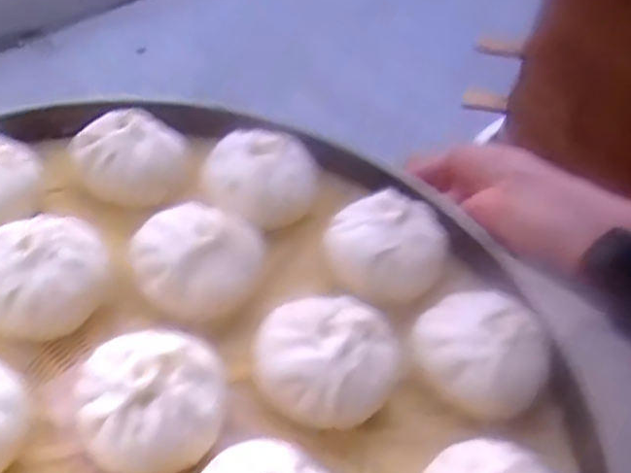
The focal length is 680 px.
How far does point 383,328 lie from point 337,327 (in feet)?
0.106

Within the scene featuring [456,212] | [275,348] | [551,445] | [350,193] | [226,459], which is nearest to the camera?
[226,459]

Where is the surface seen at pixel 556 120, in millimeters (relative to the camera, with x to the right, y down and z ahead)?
(303, -146, 910)

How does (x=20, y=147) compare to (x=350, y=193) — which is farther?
(x=350, y=193)

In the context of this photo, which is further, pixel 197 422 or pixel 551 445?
pixel 551 445

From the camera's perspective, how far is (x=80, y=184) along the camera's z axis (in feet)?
1.462

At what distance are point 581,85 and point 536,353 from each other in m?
0.526

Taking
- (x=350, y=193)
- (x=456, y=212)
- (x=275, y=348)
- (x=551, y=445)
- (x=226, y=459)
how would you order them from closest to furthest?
(x=226, y=459) → (x=275, y=348) → (x=551, y=445) → (x=456, y=212) → (x=350, y=193)

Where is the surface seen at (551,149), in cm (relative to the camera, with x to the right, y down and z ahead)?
(31.5, -11.7, 96.5)

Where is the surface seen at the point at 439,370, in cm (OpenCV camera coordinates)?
(6.8, 7.4, 38.5)

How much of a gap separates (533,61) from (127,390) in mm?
846

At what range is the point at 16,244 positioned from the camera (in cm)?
37.0

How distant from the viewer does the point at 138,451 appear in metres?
0.317

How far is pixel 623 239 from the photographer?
0.381m

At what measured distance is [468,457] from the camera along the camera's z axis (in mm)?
349

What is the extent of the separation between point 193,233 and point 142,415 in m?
0.116

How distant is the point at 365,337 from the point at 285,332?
4.4cm

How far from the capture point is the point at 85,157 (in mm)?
443

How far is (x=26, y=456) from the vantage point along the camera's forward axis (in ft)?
1.079

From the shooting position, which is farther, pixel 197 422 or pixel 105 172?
pixel 105 172

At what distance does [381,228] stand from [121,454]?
0.665 feet

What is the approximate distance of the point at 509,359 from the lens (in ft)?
1.251

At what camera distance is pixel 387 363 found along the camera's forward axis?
376 mm
